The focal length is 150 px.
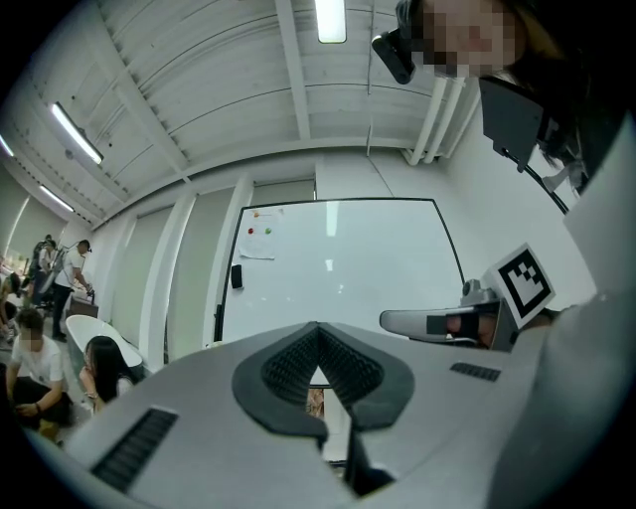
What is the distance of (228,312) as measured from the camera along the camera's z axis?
0.611 meters

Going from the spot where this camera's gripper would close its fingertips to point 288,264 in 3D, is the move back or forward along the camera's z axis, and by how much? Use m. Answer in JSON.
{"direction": "forward", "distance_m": 0.573}

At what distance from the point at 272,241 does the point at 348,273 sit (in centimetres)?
40.3

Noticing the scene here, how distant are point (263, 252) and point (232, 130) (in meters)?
1.614

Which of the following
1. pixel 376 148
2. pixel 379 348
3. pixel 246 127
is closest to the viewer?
pixel 379 348

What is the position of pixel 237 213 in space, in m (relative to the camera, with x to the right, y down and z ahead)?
(-0.762, -0.373, 1.305)

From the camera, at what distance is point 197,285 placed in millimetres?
1258

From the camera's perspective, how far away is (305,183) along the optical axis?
1.615 m

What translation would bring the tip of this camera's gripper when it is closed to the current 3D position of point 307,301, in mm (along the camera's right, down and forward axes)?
(-49, 156, 504)

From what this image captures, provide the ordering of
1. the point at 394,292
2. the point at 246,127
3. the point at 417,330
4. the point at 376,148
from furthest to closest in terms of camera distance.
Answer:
the point at 376,148 → the point at 246,127 → the point at 394,292 → the point at 417,330

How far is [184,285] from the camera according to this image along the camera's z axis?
1.267 metres

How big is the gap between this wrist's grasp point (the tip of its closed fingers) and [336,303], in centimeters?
52.4

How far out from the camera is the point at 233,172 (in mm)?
1522

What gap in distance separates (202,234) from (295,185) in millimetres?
1212

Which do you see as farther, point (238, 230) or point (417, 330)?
point (238, 230)

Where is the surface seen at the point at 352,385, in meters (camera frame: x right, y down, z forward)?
(0.020, 0.077, 0.069)

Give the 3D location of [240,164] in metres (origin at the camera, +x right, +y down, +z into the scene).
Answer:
(-0.928, -1.072, 1.560)

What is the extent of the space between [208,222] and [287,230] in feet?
4.498

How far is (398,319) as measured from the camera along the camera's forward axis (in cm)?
12.7

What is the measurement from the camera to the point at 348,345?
0.075m

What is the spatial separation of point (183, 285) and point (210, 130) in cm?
175.4

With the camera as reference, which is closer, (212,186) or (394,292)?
(394,292)

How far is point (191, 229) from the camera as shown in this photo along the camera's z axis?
1508mm

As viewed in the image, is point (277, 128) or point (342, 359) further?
point (277, 128)

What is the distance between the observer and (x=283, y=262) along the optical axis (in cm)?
68.8

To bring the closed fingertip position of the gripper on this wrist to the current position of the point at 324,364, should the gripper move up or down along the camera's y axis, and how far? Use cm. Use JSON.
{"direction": "down", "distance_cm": 3.0}

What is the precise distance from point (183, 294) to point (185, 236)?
72.2 cm
